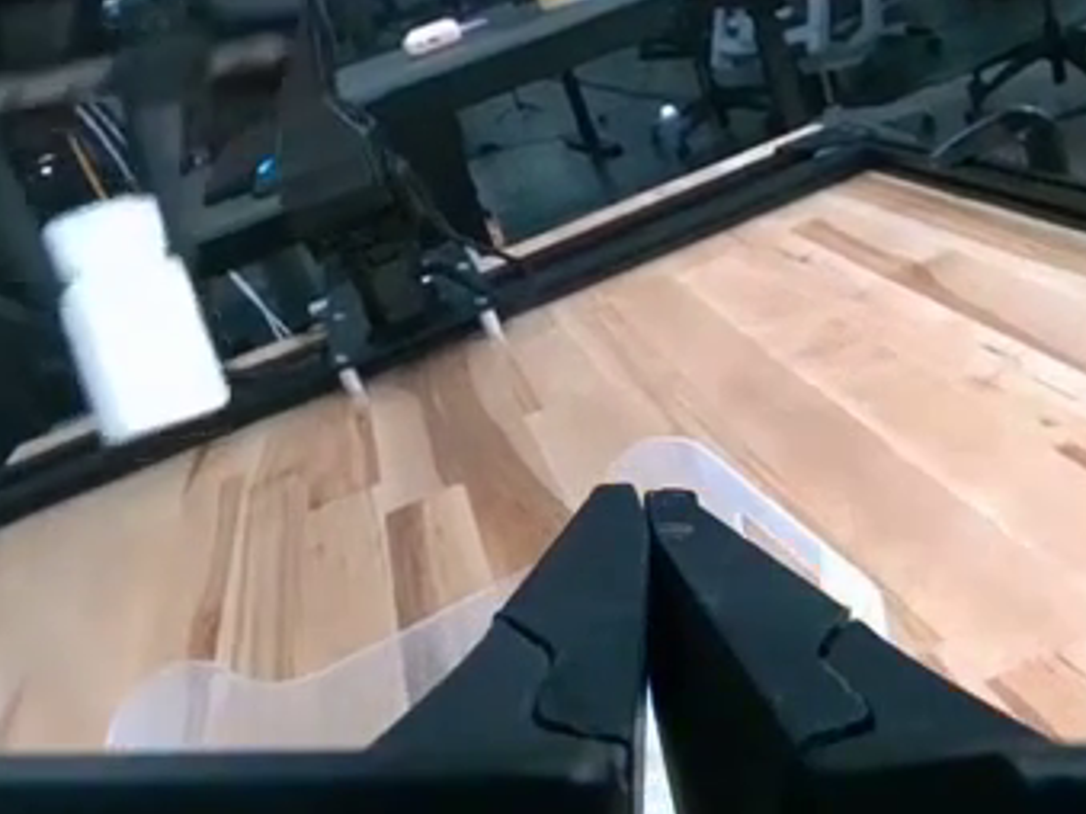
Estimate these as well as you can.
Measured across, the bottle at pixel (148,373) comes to 39mm.
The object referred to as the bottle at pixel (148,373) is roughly 71mm long.
